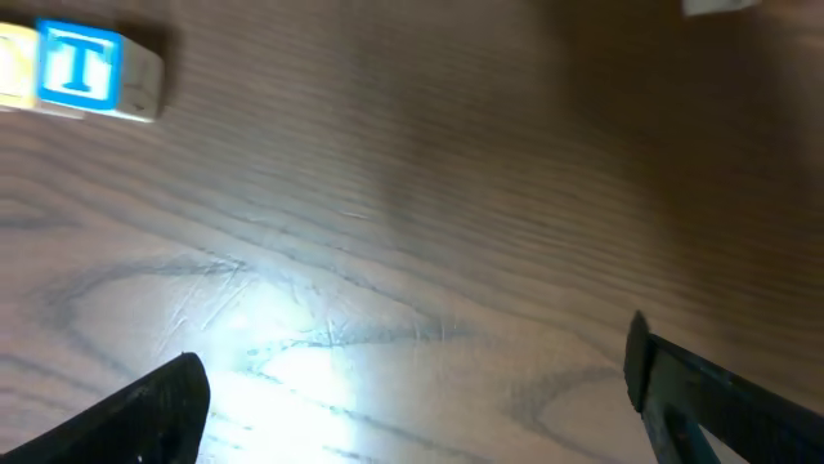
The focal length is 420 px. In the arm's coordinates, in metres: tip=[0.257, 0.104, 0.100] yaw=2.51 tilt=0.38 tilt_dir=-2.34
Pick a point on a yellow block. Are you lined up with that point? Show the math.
Yellow block: at (23, 57)
Where the gripper would land: (396, 291)
Error right in the image ≈ -0.142 m
Error up in the image ≈ 0.097 m
Image right, in the arm's axes = (cos(yaw), sin(yaw)) = (cos(2.51), sin(2.51)) = (-0.807, 0.590)
Image up, in the arm's axes = (-sin(yaw), cos(yaw)) = (-0.590, -0.807)
Move = error right · image right + error up · image up = -0.142 · (-0.807, 0.590) + 0.097 · (-0.590, -0.807) = (0.057, -0.162) m
Goal = tip + move = (0.257, 0.104) + (0.057, -0.162) = (0.314, -0.058) m
Length of the move = √(0.057² + (-0.162)²) = 0.172 m
Lined up (within 0.02 m)? 0.172 ≥ 0.02, so no
